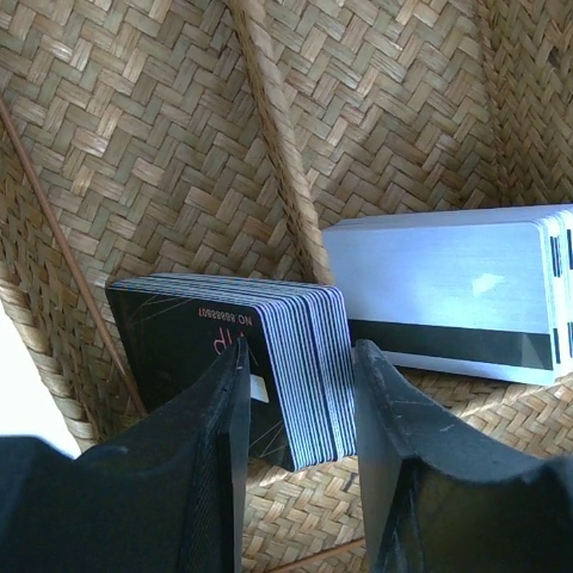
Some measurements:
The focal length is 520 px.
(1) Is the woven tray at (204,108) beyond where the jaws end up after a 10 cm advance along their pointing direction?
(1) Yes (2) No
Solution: (2)
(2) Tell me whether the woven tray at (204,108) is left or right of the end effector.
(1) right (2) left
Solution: (2)
